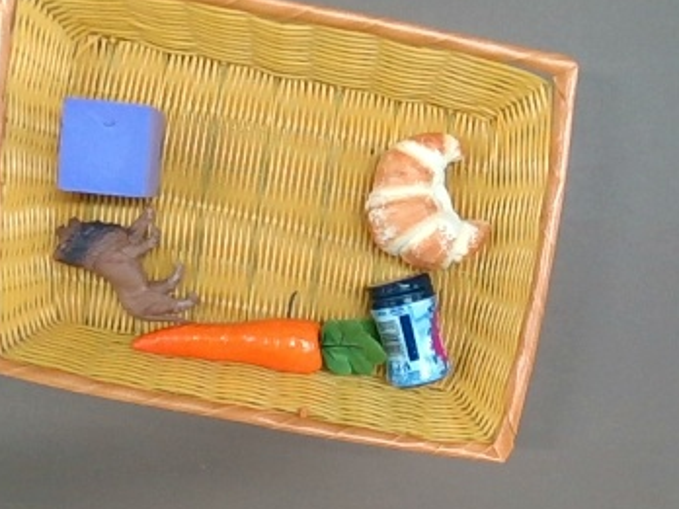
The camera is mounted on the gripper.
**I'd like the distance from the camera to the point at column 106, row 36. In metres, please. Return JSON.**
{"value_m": 0.555}

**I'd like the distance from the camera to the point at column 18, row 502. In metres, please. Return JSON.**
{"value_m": 0.570}

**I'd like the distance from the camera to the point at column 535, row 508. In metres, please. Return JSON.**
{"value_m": 0.582}

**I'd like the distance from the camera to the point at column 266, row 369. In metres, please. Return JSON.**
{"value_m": 0.558}

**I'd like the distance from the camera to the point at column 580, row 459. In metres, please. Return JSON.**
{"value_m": 0.583}

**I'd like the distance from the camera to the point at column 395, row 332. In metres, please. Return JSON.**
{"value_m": 0.541}

